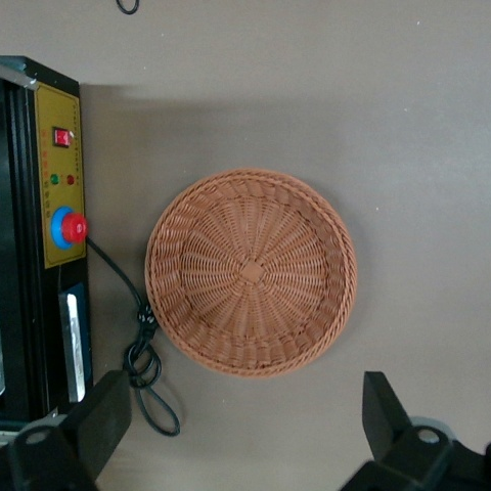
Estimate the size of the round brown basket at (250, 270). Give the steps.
Actual size: about 29.1 cm
Opposite edges: (145, 273), (356, 273)
Apparent size = 356 - 145 = 211 px
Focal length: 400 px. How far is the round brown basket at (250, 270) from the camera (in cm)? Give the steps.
Depth = focal length * actual size / apparent size = 400 * 29.1 / 211 = 55.2 cm
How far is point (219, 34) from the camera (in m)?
0.55
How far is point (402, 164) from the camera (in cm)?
56.1
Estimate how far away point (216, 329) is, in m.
0.60
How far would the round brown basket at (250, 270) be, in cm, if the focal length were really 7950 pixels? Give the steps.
Depth = focal length * actual size / apparent size = 7950 * 29.1 / 211 = 1096.4 cm
